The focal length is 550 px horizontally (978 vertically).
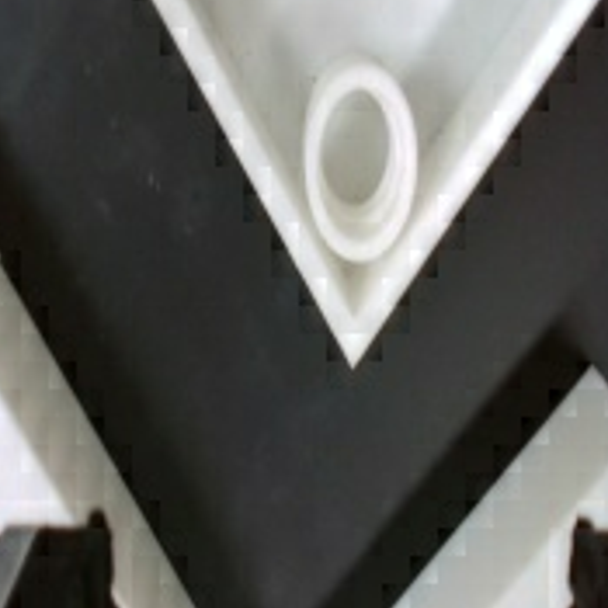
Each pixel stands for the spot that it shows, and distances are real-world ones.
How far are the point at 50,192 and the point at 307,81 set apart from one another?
89 millimetres

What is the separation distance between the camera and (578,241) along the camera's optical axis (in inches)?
7.70

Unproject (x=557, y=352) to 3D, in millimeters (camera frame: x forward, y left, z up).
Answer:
(203, -93, -10)

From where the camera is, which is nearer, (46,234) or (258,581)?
(46,234)

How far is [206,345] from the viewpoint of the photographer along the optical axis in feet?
0.643

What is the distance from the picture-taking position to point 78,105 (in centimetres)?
18.0

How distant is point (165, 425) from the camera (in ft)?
0.659

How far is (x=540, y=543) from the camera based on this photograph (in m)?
0.183

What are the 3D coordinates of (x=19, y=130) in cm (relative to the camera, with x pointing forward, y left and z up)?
(18.1, 9.4, 3.2)

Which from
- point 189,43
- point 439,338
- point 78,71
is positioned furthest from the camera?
point 439,338

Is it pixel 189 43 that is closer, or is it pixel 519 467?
pixel 189 43

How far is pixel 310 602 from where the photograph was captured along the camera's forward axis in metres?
0.217

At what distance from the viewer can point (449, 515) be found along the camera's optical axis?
0.697 ft

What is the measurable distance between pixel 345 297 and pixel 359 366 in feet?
0.128

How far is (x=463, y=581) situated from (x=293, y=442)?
0.067m

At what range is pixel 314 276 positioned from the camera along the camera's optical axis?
16.0 cm

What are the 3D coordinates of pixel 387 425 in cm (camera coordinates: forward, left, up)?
(20.4, -3.1, -2.5)

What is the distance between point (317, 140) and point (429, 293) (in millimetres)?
61

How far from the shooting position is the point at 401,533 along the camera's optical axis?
0.213m

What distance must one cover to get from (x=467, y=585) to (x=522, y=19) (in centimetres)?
11.0

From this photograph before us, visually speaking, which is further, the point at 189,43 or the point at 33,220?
the point at 33,220

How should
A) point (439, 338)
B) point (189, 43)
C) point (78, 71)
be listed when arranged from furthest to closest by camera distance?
point (439, 338), point (78, 71), point (189, 43)

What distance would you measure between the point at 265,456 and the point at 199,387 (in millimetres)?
28
